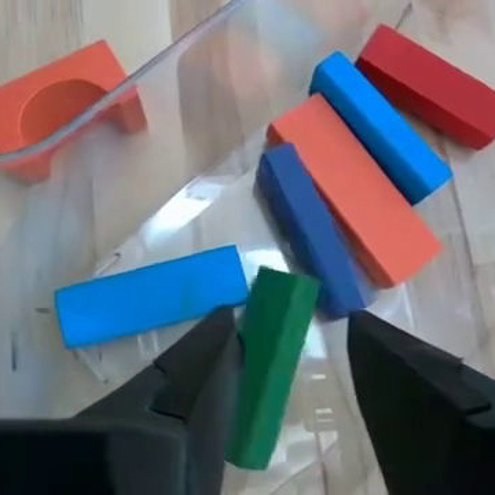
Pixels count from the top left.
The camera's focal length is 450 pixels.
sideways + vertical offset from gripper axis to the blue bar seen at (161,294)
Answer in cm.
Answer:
Left: 4.9 centimetres / down: 2.6 centimetres.
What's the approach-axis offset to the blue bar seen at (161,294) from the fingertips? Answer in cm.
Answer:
7.0 centimetres.
